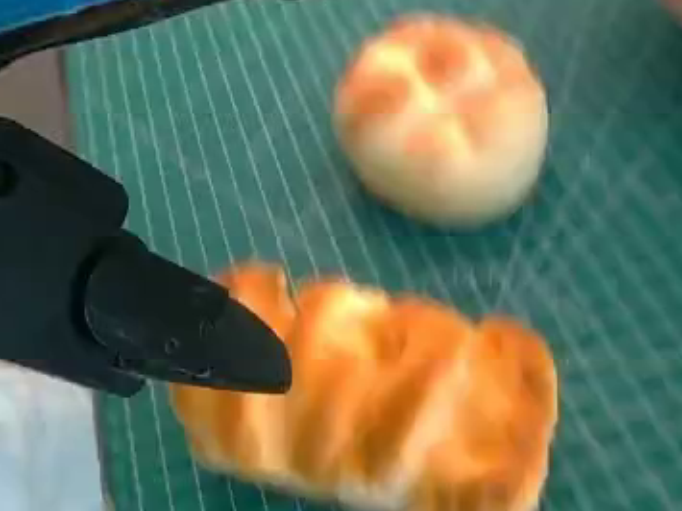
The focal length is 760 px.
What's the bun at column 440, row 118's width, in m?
Around 0.07 m
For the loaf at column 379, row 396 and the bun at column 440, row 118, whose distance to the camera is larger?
The bun
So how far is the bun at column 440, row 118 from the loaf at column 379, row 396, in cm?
Around 10 cm
